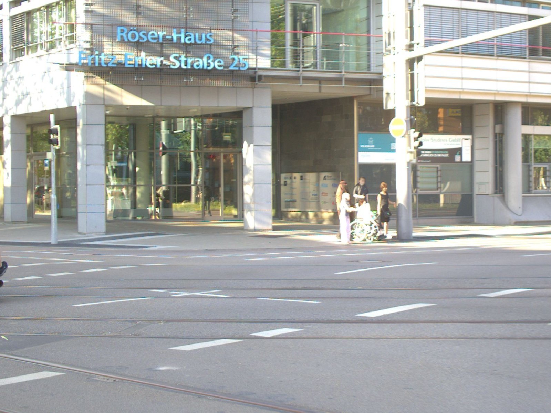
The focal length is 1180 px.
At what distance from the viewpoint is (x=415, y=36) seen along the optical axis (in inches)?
1377

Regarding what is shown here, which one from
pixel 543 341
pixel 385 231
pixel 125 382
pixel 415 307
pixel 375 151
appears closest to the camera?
pixel 125 382

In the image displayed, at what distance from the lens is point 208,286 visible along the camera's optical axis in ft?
55.7

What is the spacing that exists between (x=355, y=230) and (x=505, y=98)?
32.8ft

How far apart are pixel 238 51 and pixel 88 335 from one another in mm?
26064

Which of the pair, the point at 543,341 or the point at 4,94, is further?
the point at 4,94

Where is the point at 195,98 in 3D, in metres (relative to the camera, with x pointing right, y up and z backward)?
(-2.46, 3.30, -36.33)

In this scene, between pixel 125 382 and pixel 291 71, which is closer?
pixel 125 382

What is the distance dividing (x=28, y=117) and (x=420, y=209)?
13859mm

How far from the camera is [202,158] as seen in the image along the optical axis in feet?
154

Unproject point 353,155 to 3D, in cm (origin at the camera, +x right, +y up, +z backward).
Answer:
(268, 173, -4028)

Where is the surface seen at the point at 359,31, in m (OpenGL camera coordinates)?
(2.88, 5.94, -40.28)

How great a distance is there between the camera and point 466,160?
41.7 m

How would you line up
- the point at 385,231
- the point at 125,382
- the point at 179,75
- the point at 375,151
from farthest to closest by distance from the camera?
the point at 375,151 > the point at 179,75 > the point at 385,231 > the point at 125,382

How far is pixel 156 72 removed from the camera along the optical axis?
35874 millimetres

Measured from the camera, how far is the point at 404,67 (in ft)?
119

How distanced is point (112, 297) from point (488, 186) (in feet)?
93.7

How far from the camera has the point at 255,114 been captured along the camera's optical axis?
123 feet

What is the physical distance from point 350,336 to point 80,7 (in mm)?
27733

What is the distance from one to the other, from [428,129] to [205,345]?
102ft

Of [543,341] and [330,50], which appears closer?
[543,341]

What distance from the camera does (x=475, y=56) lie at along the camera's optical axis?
39.1m

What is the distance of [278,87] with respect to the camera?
122 feet
